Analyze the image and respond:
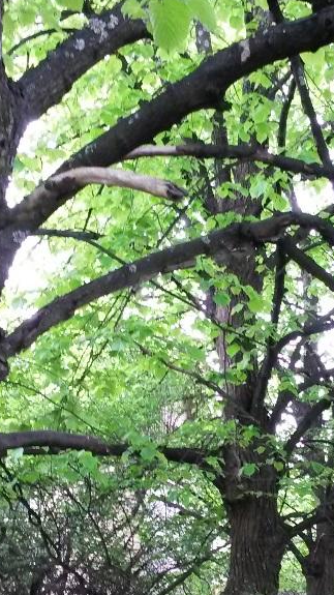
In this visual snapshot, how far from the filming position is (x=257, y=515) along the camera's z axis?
20.1ft

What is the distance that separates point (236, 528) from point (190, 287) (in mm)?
1933

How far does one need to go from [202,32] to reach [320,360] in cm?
283

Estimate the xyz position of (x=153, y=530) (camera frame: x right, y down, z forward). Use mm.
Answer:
(-129, 2136, 7753)

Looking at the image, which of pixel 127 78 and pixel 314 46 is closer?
pixel 314 46

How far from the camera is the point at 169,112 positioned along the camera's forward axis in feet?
9.49

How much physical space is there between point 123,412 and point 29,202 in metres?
4.97

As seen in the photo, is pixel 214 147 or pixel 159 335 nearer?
pixel 214 147

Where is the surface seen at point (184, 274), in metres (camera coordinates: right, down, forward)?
(0.13, -0.15, 6.18)

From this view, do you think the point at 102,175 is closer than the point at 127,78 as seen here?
Yes

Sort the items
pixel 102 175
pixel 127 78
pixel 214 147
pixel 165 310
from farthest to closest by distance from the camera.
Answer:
pixel 165 310, pixel 127 78, pixel 214 147, pixel 102 175

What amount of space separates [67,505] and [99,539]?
43 centimetres

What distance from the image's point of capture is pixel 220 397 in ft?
23.3

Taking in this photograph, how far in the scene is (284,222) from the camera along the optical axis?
408 centimetres

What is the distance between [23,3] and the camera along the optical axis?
15.1 ft

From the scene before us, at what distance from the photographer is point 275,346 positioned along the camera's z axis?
5.69m

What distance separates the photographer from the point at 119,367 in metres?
6.95

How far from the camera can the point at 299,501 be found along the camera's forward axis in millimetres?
9356

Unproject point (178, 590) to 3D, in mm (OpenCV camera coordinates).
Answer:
(104, 2859, 8167)

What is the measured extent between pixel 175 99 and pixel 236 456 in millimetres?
3687

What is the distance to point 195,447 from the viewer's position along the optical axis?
6396 millimetres

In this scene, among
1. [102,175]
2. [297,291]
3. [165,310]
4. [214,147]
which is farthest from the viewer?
[297,291]

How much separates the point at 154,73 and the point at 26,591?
4.52 meters
